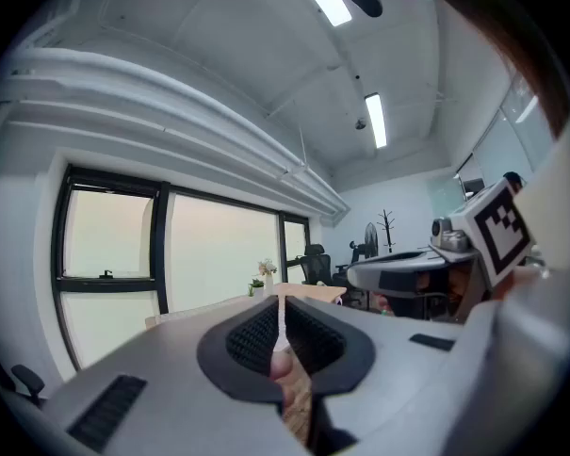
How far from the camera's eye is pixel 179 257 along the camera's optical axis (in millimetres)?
1146

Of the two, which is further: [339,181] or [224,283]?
[339,181]

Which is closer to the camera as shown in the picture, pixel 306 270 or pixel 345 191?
pixel 306 270

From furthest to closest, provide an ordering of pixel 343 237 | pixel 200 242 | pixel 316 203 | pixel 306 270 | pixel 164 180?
1. pixel 343 237
2. pixel 316 203
3. pixel 306 270
4. pixel 200 242
5. pixel 164 180

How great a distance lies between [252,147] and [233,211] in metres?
0.853

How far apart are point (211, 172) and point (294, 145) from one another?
6.015 ft

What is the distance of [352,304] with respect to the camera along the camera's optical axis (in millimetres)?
2399

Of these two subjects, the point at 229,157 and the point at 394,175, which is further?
the point at 394,175

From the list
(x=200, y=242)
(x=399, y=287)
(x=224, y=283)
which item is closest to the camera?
(x=399, y=287)

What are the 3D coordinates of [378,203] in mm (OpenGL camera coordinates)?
(2291, 608, -3114)

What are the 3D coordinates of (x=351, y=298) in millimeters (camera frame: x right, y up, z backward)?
(1384, -1452, -2621)

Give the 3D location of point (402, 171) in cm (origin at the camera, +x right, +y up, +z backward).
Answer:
(290.5, 137.1, -279.1)

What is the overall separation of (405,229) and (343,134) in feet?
8.168

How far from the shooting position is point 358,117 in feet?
6.659

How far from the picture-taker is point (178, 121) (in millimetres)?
660

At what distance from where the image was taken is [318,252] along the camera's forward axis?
233.2 centimetres

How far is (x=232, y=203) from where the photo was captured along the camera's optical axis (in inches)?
65.63

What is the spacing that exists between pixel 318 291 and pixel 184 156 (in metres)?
1.668

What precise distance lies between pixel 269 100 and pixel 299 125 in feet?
2.344

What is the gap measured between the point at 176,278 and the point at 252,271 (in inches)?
37.03

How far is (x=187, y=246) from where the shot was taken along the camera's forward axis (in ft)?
3.991

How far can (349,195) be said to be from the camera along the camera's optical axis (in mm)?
3591

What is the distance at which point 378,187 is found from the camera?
10.332 ft
